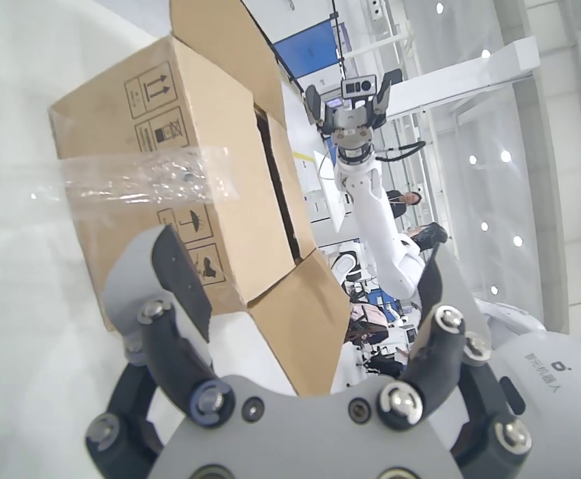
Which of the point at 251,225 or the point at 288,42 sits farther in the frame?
the point at 288,42

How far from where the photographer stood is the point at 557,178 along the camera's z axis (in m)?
4.717

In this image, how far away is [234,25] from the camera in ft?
0.902

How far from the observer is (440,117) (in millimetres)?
5883

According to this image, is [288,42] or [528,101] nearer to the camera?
[288,42]

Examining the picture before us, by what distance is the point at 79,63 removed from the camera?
0.284 meters

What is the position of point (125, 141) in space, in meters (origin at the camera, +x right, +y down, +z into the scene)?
(-0.141, -0.084, 0.217)

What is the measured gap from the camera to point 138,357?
8.0 cm

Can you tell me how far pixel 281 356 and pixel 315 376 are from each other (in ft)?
0.163

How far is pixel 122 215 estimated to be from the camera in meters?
0.230

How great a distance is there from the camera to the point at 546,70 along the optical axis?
4184 mm

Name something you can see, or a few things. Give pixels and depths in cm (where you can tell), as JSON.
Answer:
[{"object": "loose clear tape strip", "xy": [141, 180]}, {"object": "box wall", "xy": [183, 127], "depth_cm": 20.0}]

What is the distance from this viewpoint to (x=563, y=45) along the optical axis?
3.903 meters

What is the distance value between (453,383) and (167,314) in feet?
0.266

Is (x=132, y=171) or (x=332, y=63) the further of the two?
(x=332, y=63)

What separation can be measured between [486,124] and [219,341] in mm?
7611

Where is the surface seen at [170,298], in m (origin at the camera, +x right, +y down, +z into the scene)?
(-0.037, 0.018, 0.079)

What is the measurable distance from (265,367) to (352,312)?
2.596m
